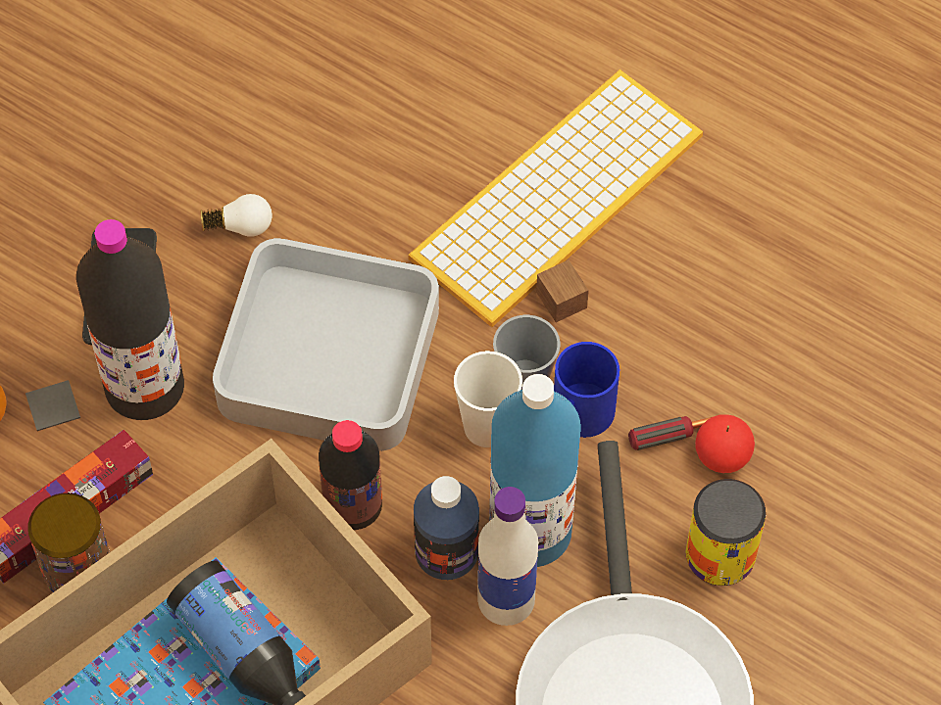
[INFO] the surface at (125,137) depth from viewpoint: 10 ft
[INFO] the surface at (523,567) to the surface at (7,202) dist: 3 ft
[INFO] the bottle near (538,460) camera distance: 8 ft
[INFO] the surface at (207,541) camera depth: 9 ft
[INFO] the surface at (523,567) depth estimate: 8 ft
